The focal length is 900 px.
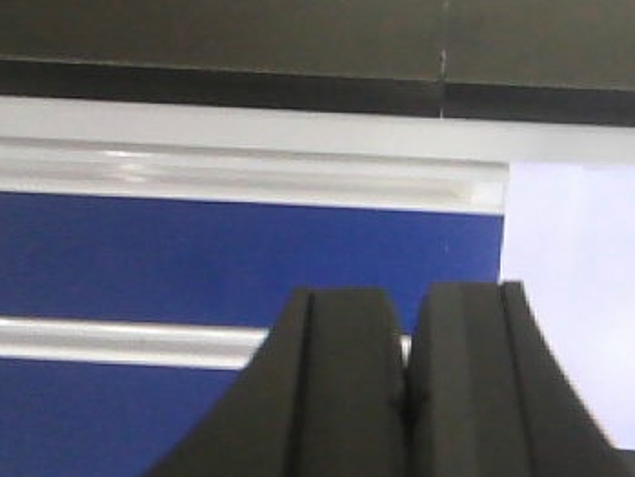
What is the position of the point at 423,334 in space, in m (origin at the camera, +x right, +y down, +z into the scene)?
(0.012, 0.011, 0.106)

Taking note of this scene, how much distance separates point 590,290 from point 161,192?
586 mm

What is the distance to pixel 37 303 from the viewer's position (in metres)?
0.635

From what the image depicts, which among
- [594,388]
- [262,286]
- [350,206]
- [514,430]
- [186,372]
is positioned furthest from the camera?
[594,388]

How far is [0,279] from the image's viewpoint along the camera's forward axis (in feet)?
2.056

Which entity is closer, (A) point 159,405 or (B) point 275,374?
(B) point 275,374

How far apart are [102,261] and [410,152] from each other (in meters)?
0.226

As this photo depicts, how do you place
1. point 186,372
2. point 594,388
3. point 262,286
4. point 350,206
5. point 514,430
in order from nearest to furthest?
1. point 514,430
2. point 350,206
3. point 262,286
4. point 186,372
5. point 594,388

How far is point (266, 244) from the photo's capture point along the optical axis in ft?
1.870

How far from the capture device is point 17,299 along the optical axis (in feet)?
2.086

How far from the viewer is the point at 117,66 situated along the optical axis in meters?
0.491

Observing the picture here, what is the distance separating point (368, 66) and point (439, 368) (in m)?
0.398

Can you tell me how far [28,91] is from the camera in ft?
1.675

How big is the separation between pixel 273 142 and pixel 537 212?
493 mm

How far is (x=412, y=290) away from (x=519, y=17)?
0.184m

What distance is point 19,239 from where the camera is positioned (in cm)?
60.2

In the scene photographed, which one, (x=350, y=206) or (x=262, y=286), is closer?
(x=350, y=206)

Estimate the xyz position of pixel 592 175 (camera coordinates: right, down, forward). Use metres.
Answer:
(0.279, -0.062, 0.894)

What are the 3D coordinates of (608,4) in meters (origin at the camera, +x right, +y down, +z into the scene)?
(0.182, -0.146, 0.538)

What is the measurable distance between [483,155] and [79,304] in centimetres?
30.1

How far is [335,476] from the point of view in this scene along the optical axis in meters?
0.087

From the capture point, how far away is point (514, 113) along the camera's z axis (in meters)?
0.463

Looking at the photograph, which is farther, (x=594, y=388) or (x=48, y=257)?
(x=594, y=388)
